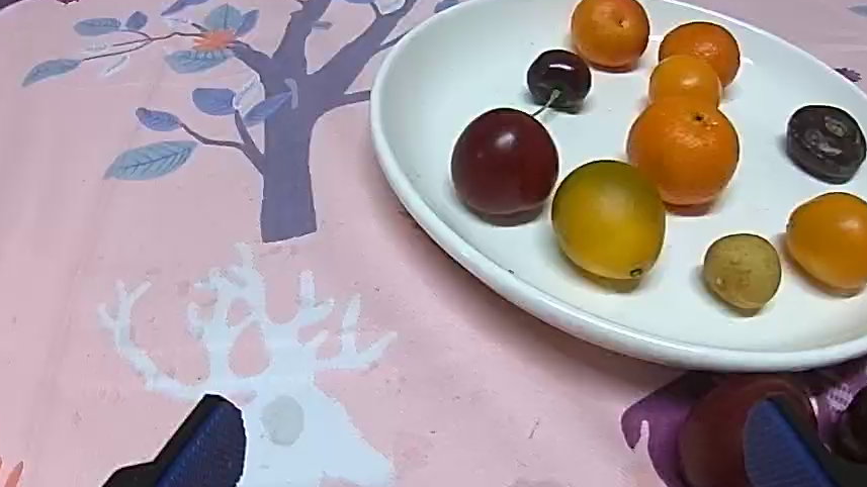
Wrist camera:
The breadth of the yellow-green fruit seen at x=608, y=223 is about 1.6 inches.
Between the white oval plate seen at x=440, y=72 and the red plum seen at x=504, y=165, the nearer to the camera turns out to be the red plum.
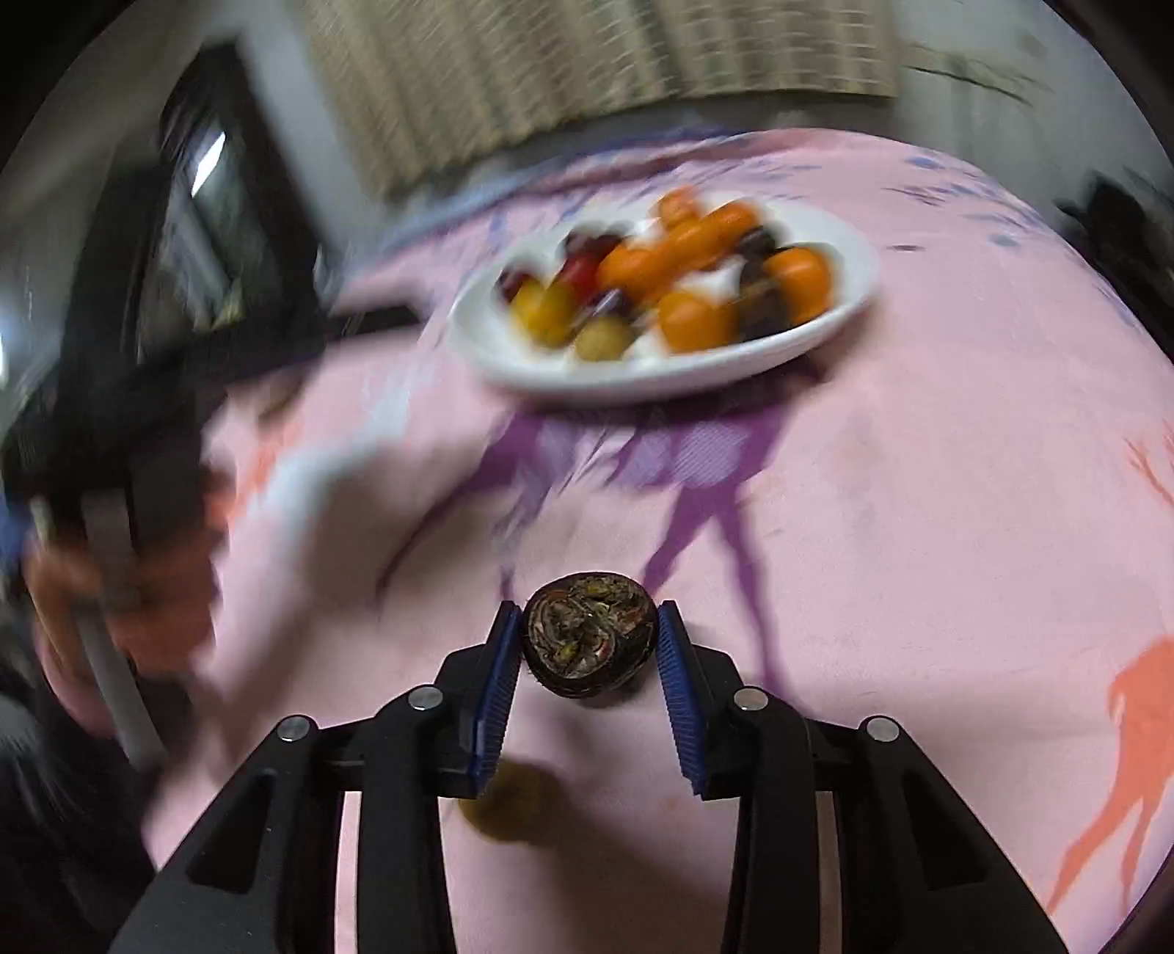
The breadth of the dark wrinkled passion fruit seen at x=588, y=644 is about 1.5 inches.
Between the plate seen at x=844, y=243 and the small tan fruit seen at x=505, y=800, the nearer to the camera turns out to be the small tan fruit.
